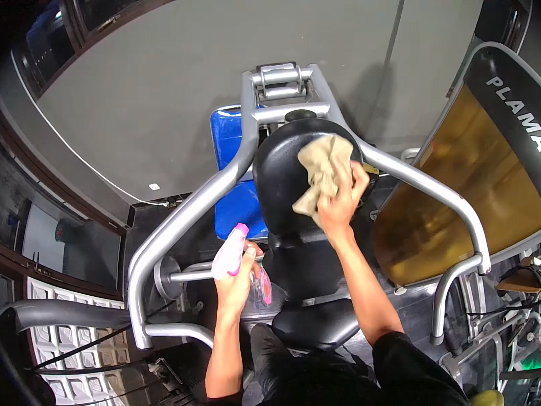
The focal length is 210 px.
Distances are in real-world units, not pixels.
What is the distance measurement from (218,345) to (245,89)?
694 mm

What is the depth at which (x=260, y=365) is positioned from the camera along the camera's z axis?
1.815 feet

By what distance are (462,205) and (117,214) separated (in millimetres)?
2482

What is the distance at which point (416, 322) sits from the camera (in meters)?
1.007

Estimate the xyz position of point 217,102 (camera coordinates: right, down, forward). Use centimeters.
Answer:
(-29.7, -53.9, 100.8)

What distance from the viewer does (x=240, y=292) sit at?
0.941ft

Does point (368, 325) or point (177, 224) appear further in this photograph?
point (177, 224)

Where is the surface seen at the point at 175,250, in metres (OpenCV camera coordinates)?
(-0.747, 0.362, 1.466)

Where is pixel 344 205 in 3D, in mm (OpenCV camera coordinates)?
(122, 4, 330)

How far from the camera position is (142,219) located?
1.685 meters

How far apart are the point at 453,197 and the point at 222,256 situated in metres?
0.592

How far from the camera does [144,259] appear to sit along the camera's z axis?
1.425ft

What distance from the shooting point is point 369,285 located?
33.1cm

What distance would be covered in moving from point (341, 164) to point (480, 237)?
1.701ft

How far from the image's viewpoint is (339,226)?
0.358 m

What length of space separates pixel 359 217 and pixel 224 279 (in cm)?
138.4

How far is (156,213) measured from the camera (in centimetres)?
169.5

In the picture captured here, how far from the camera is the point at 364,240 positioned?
1.407m

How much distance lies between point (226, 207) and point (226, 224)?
10.3cm

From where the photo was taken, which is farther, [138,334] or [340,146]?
[138,334]
